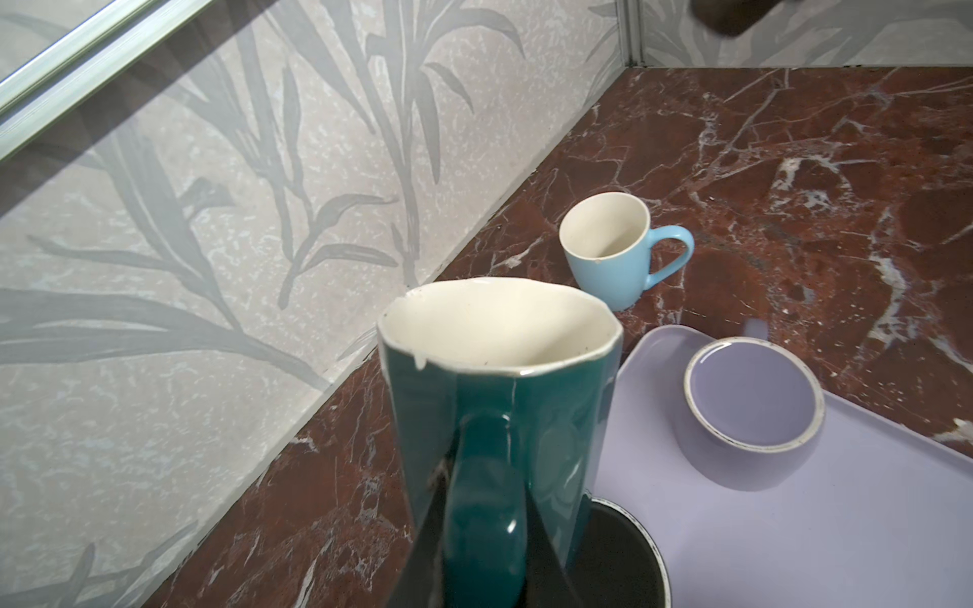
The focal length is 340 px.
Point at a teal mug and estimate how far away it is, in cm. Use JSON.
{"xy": [511, 334], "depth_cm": 15.4}
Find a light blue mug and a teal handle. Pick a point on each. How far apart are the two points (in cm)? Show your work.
Light blue mug: pixel (606, 235), depth ~ 37.3 cm
Teal handle: pixel (484, 528), depth ~ 6.3 cm
Gap across the image ~ 17.1 cm
Depth gap = 37.3 - 6.3 = 31.0 cm
Straight-line distance = sqrt(gap across the image**2 + depth gap**2) = sqrt(17.1**2 + 31.0**2) = 35.4 cm
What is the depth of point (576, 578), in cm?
20.4
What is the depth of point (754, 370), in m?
0.23
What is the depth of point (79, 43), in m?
0.26
